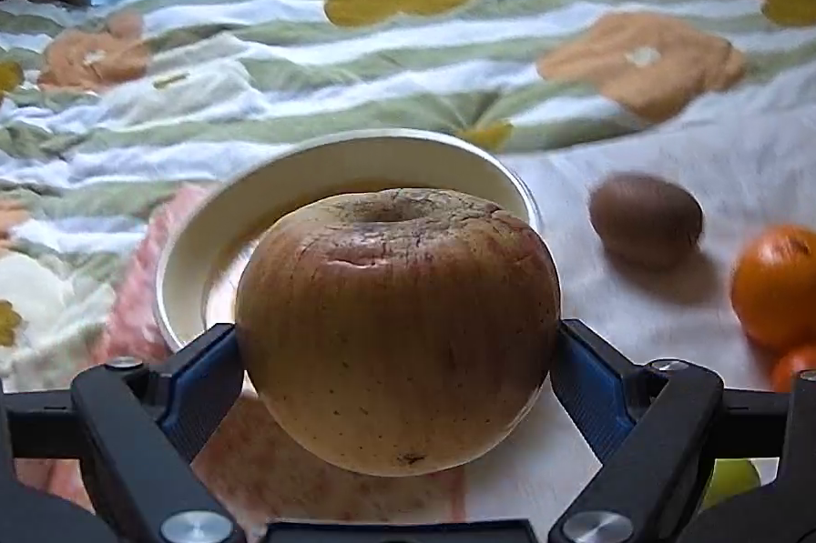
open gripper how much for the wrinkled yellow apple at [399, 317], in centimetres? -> I'd put it at 6.2 cm.
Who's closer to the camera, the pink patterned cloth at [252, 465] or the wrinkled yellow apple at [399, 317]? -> Closer: the wrinkled yellow apple
